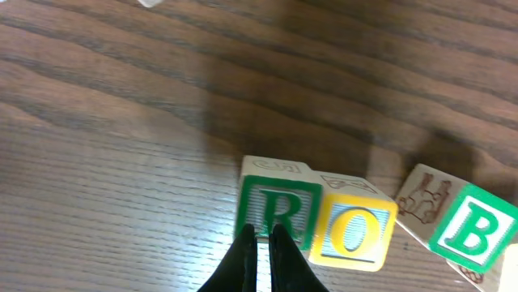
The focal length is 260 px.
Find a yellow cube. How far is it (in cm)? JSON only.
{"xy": [358, 210], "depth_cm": 9.7}
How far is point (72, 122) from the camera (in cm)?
11.6
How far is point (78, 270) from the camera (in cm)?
13.0
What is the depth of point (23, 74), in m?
0.112
